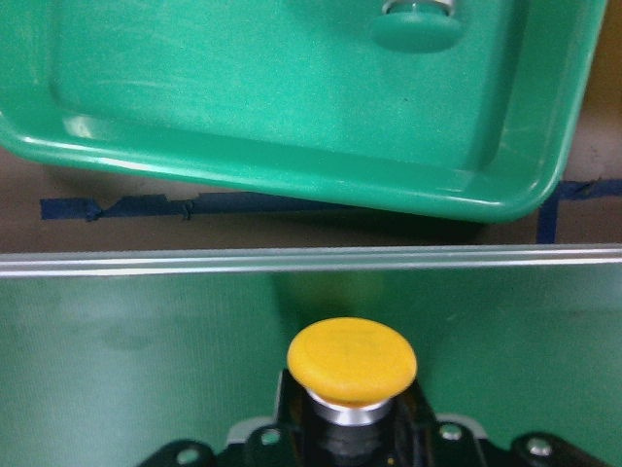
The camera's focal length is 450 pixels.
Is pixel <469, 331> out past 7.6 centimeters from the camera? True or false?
True.
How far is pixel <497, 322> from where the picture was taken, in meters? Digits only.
0.166
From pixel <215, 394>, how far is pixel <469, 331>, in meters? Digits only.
0.096
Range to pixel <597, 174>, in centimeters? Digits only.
22.7
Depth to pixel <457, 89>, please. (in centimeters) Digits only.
21.2
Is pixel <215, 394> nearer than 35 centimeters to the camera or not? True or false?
True.
